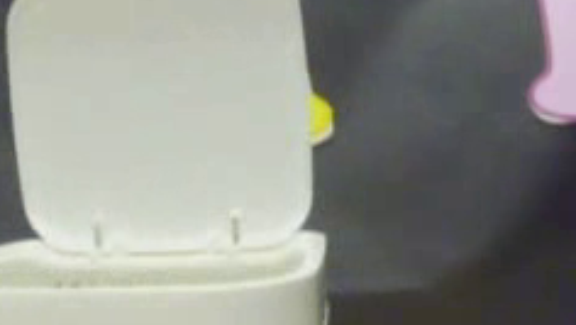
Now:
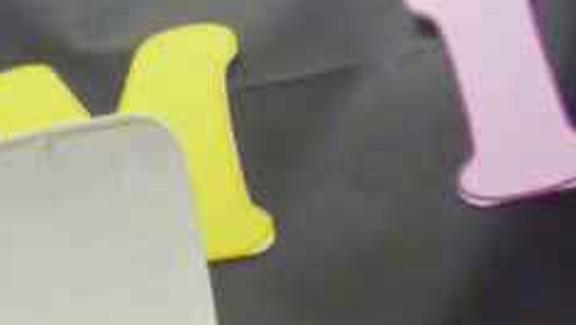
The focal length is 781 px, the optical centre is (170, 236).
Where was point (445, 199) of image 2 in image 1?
[515, 111]
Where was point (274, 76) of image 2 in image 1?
out of view
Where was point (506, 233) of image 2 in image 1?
[568, 157]
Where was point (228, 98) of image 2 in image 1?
out of view
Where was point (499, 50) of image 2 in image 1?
out of view
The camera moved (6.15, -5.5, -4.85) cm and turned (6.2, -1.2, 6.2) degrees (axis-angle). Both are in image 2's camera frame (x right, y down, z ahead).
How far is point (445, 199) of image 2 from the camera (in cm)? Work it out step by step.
In image 1: (515, 111)
Lens distortion: too large to triangulate
Depth by eye ≈ 78.8 cm
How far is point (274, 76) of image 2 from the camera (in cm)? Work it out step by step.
In image 1: out of view, so can't triangulate
Depth by eye ≈ 85.6 cm
